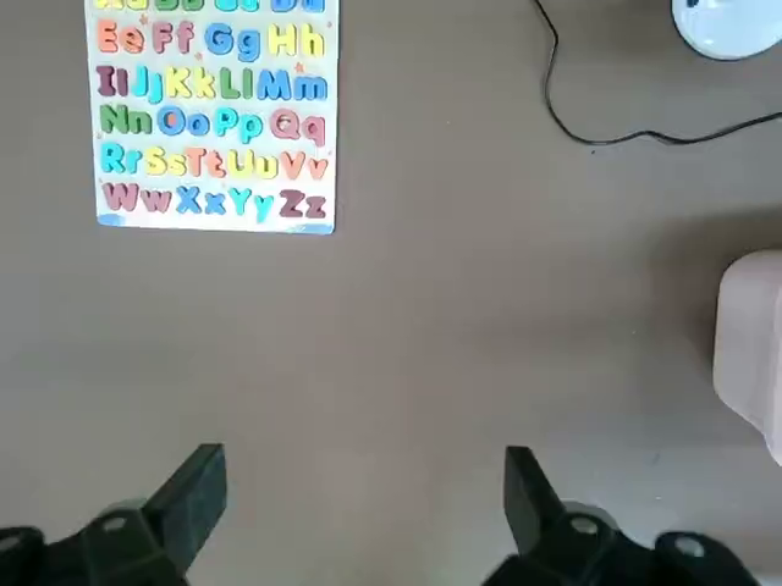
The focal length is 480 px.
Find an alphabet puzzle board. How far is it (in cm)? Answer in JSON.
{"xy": [213, 92], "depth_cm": 55.6}
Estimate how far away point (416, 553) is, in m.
0.65
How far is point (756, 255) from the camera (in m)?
0.52
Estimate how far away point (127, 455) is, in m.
0.65
